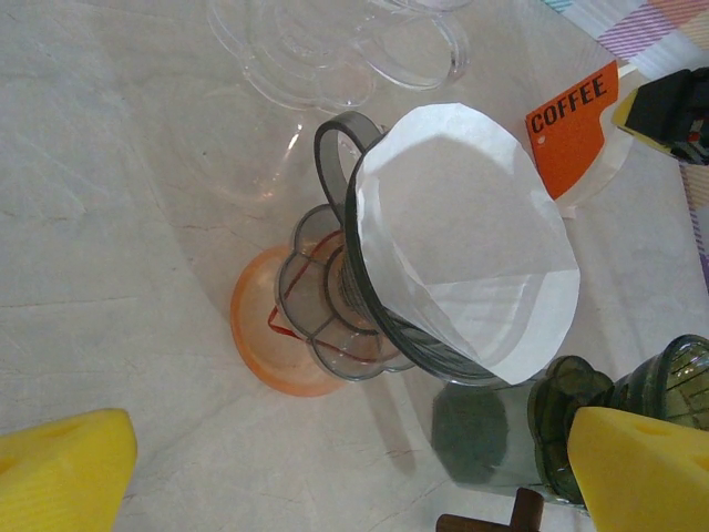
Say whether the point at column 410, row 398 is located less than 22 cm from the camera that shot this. no
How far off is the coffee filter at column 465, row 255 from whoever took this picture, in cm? 20.1 cm
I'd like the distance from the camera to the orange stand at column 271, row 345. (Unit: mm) 285 mm
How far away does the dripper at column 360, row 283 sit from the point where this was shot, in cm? 14.3 cm
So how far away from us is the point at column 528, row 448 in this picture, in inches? 10.4 in
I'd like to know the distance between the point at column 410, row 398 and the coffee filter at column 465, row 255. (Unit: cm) 17.1 cm
